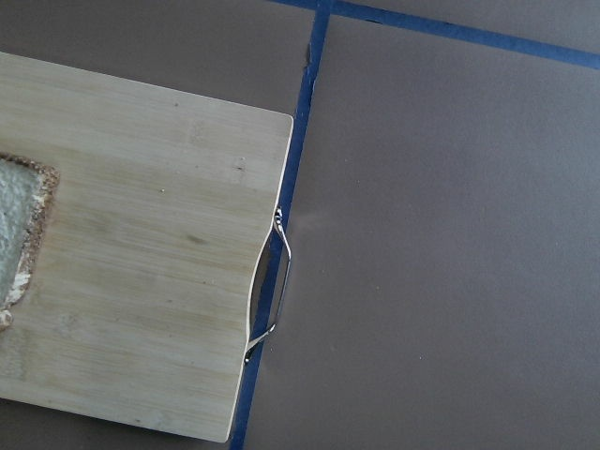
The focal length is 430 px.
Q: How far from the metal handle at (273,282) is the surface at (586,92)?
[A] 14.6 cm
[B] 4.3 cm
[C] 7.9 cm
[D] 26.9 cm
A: [D] 26.9 cm
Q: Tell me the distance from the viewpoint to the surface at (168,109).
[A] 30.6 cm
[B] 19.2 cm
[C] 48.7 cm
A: [A] 30.6 cm
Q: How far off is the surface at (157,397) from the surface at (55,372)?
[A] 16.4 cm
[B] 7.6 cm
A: [B] 7.6 cm
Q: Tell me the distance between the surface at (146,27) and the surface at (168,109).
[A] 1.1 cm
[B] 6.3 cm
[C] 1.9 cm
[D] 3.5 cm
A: [B] 6.3 cm
